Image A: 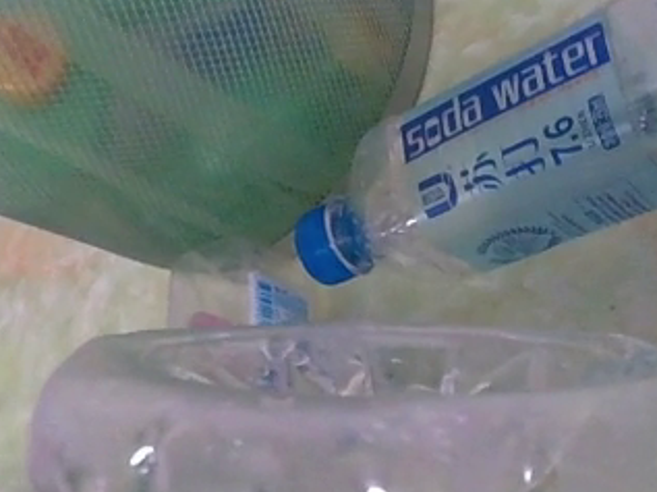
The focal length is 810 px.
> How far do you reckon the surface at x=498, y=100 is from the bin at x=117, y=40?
about 12.7 cm
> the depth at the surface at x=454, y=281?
about 32.6 cm
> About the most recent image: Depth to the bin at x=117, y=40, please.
about 27.1 cm
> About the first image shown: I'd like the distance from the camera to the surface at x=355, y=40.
about 33.7 cm
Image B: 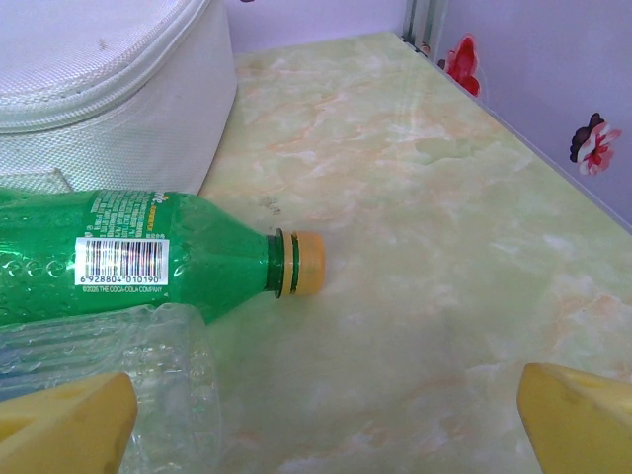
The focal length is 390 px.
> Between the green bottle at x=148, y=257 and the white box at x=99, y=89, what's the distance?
about 7.1 cm
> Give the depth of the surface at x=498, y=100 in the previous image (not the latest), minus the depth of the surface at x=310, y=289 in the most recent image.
9.6 cm
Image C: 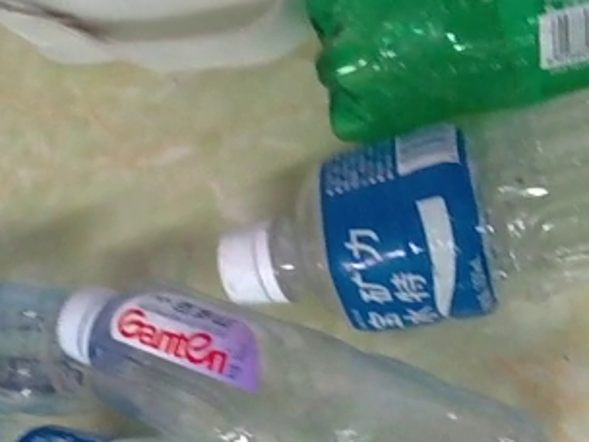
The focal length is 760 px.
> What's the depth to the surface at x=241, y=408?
about 24.7 cm
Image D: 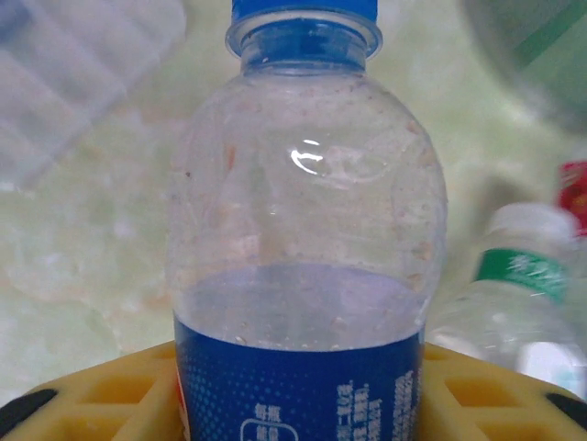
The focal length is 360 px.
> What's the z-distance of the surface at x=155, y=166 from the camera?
about 18.9 cm
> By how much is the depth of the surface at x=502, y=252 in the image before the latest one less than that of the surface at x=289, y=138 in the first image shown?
10.7 cm
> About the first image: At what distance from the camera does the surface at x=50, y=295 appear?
about 53.3 cm
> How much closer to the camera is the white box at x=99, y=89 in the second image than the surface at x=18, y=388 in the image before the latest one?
13.6 cm
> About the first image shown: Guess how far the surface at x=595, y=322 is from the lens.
about 28.1 cm
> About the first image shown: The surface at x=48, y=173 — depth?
about 30.6 cm
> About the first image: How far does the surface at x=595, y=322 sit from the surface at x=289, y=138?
about 14.0 cm
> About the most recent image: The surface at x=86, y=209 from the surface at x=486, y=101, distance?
about 24.5 cm
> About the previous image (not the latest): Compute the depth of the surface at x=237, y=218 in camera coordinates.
about 32.5 cm
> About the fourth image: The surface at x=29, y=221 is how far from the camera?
about 17.4 cm
